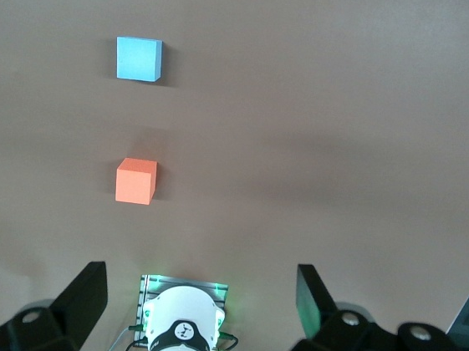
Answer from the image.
Question: Determine how far the end effector tips are from the orange block near (135, 173). Tell me briefly.
Answer: approx 429 millimeters

Question: From the fingertips, how far forward (along the gripper axis) is the blue block near (137, 53)? Tell me briefly.
Answer: The blue block near (137, 53): 354 millimeters.

Question: What planar move lines the claw up with the blue block near (137, 53), no forward motion? Answer in a sentence.
Answer: Move the gripper 122 millimeters left and 173 millimeters up.

